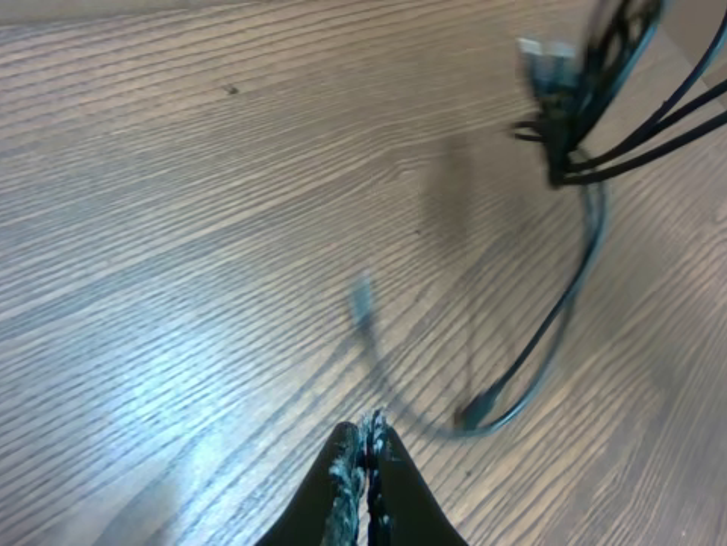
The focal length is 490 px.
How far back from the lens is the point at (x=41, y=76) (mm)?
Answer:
About 280 mm.
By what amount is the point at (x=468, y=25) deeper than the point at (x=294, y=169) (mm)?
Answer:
About 167 mm.
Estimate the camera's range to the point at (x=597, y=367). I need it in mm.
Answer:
About 390 mm.
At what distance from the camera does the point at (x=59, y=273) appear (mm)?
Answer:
About 245 mm.
